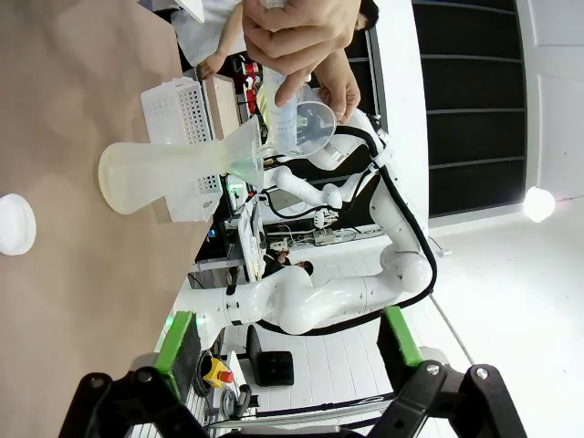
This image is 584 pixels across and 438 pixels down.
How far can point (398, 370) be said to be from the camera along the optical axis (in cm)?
11.4

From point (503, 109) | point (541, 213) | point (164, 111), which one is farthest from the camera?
point (503, 109)

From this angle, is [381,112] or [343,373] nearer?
[343,373]

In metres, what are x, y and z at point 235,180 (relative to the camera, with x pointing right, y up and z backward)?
(-0.335, 0.277, -1.982)

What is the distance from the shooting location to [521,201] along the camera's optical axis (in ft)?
16.293

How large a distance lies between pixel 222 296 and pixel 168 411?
0.822 metres

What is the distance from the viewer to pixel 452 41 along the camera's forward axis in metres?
3.867

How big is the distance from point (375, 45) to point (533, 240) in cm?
365.6

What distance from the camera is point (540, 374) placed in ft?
7.171

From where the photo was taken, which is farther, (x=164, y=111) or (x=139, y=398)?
(x=164, y=111)

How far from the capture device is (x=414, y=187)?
4796 millimetres

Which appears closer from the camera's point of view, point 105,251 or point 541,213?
point 105,251

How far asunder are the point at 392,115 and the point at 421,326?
9.338 feet

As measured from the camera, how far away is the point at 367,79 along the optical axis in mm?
4400

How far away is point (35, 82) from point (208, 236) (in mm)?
2575

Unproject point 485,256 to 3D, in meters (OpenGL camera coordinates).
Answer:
(2.678, -0.429, -3.974)

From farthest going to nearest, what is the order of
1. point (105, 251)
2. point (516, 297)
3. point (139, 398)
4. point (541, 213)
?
1. point (516, 297)
2. point (541, 213)
3. point (105, 251)
4. point (139, 398)

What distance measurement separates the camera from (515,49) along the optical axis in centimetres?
386.0

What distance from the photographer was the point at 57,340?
256 mm

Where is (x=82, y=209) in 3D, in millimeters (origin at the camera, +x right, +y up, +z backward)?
(-250, 19, -342)

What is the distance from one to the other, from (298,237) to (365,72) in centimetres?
271.1

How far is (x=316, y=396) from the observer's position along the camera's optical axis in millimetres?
2702

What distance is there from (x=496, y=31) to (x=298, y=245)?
15.577 ft
